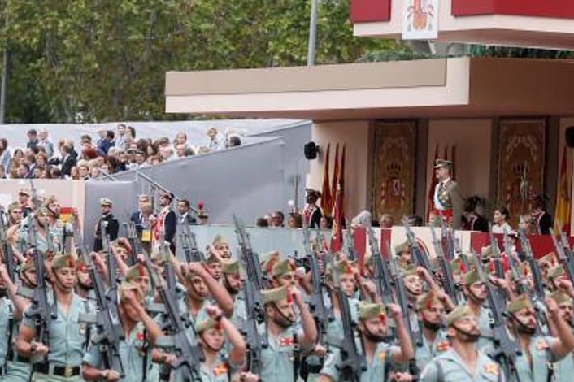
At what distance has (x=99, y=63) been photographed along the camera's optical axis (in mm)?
55222

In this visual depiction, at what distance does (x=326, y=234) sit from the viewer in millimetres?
28521

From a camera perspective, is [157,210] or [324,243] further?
[157,210]

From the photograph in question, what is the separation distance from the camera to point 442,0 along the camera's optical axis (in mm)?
28402

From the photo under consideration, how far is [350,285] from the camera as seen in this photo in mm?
17155

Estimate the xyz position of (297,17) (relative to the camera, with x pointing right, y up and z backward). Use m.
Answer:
(0.28, 4.48, -53.89)

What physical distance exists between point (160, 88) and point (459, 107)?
26.6 meters

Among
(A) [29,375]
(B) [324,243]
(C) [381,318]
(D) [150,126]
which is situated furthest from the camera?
(D) [150,126]

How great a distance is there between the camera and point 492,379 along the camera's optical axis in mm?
13220

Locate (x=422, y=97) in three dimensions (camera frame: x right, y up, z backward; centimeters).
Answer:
(197, 137, -3046)

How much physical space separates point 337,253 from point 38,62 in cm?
3760

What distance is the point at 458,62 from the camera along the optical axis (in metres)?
29.8

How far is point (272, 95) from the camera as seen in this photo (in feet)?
111

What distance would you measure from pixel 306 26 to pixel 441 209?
24319 mm

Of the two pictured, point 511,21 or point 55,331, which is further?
point 511,21

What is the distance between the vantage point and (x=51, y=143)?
43.3m

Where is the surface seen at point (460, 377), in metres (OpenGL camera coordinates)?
(1.09, -1.17, -13.11)

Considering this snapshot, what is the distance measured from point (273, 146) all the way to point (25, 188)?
7966 mm

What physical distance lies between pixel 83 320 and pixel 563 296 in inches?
142

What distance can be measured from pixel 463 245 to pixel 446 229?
3956mm

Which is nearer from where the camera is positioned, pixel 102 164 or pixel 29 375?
pixel 29 375

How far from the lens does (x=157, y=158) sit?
36861 millimetres

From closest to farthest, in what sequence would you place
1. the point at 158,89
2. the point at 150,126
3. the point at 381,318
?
1. the point at 381,318
2. the point at 150,126
3. the point at 158,89
